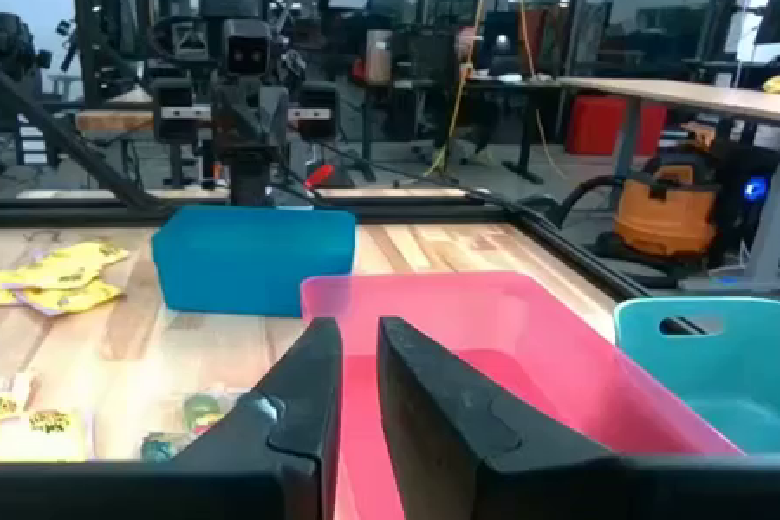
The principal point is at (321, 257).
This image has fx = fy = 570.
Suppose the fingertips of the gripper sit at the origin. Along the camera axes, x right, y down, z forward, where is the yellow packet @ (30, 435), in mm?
[-180, 89, 220]

